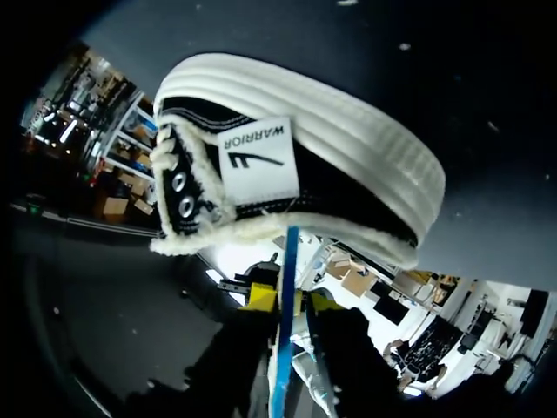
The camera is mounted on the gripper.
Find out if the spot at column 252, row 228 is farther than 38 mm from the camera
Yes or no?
yes
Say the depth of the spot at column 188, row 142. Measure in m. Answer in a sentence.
Measured from the camera, the spot at column 188, row 142 is 0.087 m away.
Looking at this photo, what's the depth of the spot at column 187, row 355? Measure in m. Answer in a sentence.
The camera sees the spot at column 187, row 355 at a depth of 2.309 m.
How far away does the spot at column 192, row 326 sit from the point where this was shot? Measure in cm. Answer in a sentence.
The spot at column 192, row 326 is at a depth of 293.6 cm.
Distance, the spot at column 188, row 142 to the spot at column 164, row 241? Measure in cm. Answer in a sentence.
Taking depth into account, the spot at column 188, row 142 and the spot at column 164, row 241 are 5.9 cm apart.
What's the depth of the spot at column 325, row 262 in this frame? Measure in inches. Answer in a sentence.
The spot at column 325, row 262 appears at a camera distance of 69.0 in.
